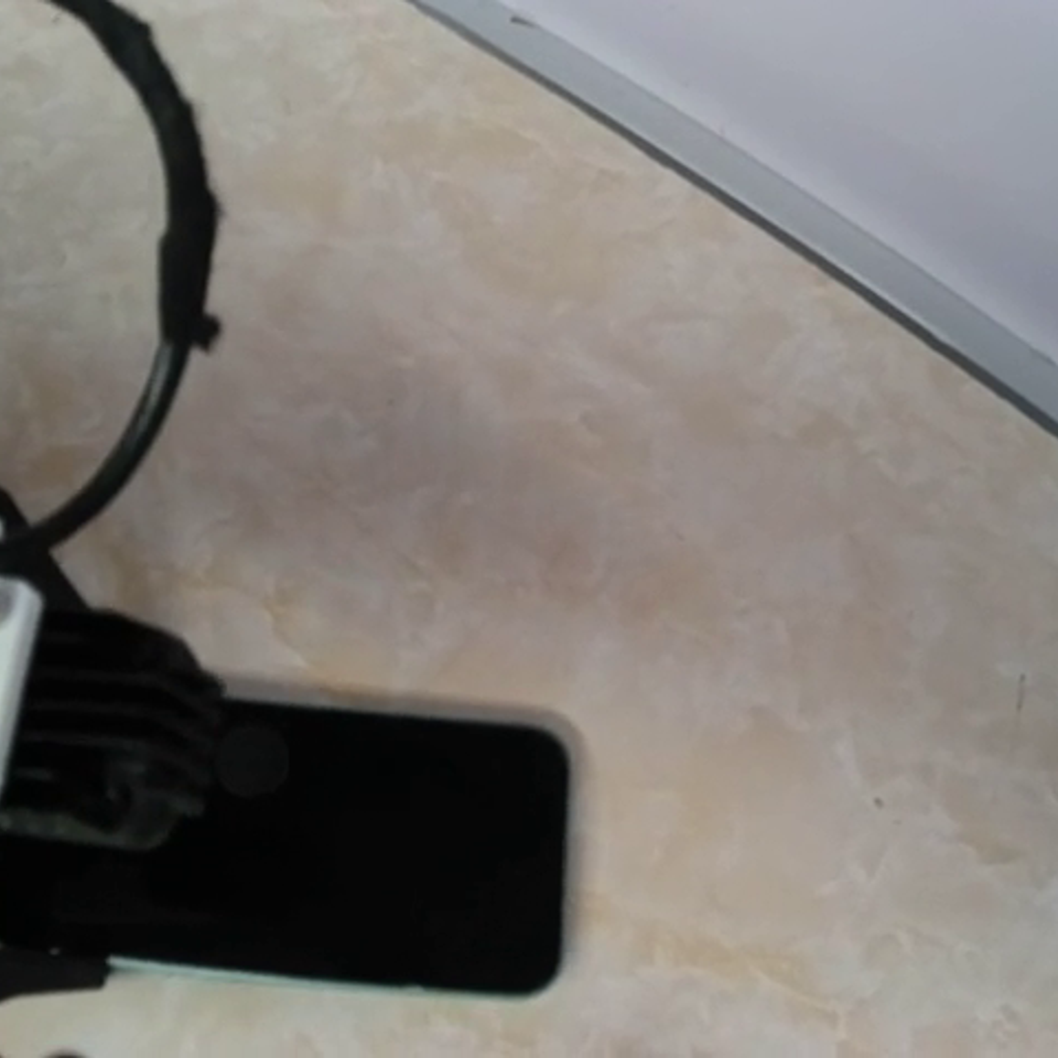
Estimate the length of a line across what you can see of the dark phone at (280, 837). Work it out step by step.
Real size: about 6.8 cm
Edges: (269, 973), (291, 708)
Size in pixels = sqrt((291 - 269)^2 + (973 - 708)^2) = 266 px
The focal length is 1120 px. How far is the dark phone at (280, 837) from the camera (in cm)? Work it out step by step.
Distance = focal length * real size / size in pixels = 1120 * 6.8 / 266 = 28.6 cm
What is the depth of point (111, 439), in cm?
31.7
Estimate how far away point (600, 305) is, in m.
0.359
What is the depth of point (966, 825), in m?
0.304
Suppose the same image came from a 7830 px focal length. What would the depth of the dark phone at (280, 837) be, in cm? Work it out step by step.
Distance = focal length * real size / size in pixels = 7830 * 6.8 / 266 = 200.2 cm
